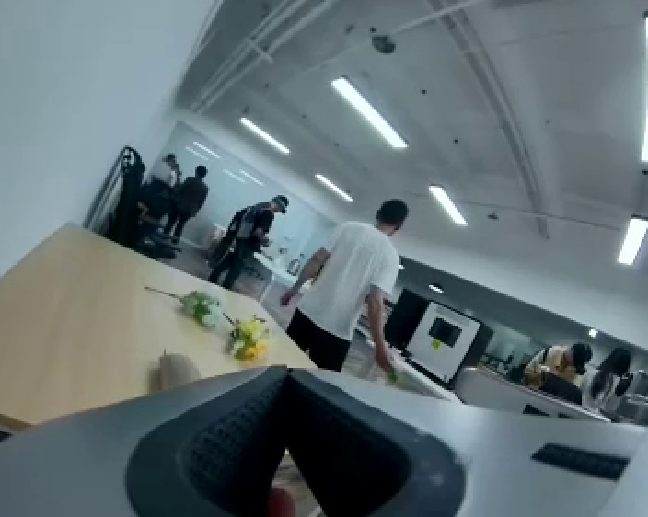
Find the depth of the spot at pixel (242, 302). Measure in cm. 130.7
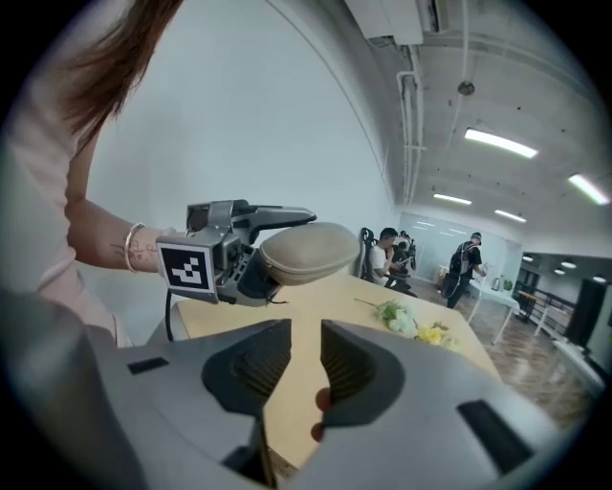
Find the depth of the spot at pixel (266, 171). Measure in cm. 55.3
